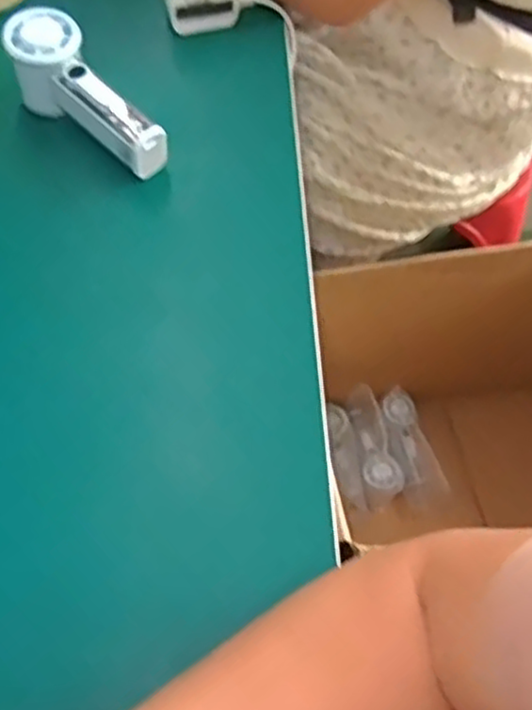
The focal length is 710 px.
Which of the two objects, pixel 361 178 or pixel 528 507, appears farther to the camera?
pixel 528 507

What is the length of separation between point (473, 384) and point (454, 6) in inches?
23.94

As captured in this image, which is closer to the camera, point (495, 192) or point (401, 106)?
point (401, 106)

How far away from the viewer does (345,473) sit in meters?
1.12

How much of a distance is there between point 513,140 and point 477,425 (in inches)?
20.39

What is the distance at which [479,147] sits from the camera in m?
0.81

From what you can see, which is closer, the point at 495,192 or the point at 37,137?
the point at 37,137

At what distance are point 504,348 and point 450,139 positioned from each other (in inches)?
15.97

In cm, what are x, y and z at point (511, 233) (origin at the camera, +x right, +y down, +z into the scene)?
(32.8, -16.0, 98.4)

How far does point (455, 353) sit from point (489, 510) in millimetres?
293

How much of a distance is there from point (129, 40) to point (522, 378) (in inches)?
30.45

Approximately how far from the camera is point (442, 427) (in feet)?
3.98

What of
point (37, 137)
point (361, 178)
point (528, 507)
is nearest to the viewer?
point (37, 137)

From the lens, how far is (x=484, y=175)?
0.88 meters

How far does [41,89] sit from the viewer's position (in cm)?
55.8

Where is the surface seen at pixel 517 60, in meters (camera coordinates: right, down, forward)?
(0.247, -0.288, 0.737)

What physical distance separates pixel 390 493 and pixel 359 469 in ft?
0.21

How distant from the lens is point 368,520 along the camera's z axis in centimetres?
111.6

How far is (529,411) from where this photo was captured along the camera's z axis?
3.757ft

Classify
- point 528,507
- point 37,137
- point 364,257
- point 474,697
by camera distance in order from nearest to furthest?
point 474,697 → point 37,137 → point 364,257 → point 528,507

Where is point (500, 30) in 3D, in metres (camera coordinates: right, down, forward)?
(0.226, -0.312, 0.726)

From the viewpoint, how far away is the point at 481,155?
0.82 m

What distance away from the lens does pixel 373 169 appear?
82.7 cm
